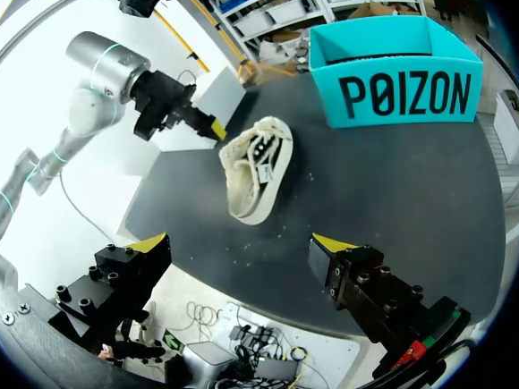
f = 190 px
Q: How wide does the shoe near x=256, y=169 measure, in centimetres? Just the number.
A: 14.0
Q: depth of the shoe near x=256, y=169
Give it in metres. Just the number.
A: 0.350
